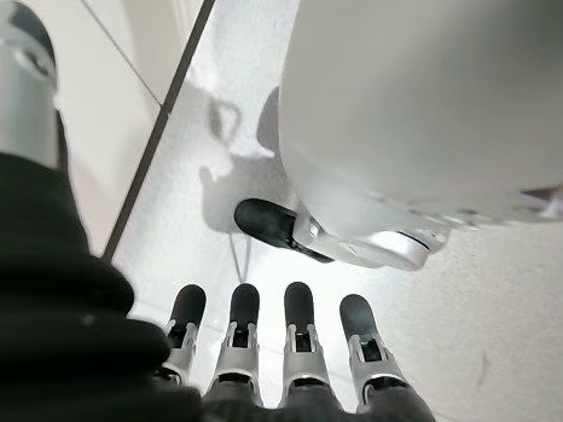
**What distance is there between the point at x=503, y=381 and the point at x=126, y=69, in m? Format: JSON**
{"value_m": 0.681}

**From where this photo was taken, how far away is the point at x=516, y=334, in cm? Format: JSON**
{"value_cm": 57.3}

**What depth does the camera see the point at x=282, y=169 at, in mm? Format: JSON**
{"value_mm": 578}

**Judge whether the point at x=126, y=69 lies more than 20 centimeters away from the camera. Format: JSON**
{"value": true}

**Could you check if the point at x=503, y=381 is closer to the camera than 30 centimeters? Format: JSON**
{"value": false}

